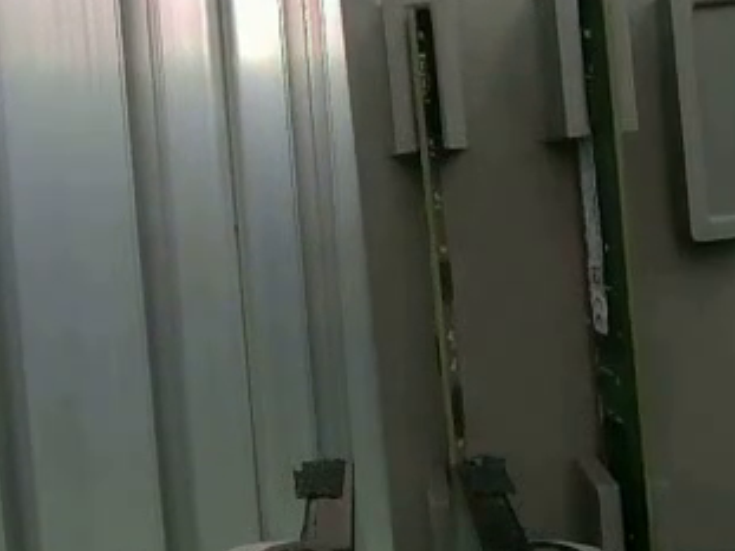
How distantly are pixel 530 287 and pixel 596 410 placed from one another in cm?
3.3

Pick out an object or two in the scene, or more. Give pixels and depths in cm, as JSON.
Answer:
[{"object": "gpu", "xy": [438, 235], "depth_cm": 21.0}]

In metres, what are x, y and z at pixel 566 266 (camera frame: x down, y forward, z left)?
(-0.002, 0.218, -0.046)

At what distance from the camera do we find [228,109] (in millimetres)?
225

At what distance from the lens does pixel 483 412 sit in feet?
0.73

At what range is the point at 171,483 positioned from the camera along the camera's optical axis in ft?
0.77

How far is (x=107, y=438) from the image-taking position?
9.18 inches

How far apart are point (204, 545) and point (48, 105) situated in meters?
0.12

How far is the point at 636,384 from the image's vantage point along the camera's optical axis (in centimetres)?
19.6

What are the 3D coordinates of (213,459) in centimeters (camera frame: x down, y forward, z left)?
(4.5, 23.4, 3.8)

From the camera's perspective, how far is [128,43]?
8.87 inches

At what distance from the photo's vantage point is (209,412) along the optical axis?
0.763ft

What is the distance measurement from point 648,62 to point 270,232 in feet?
0.32

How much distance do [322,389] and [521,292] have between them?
54mm

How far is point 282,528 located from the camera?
0.23m
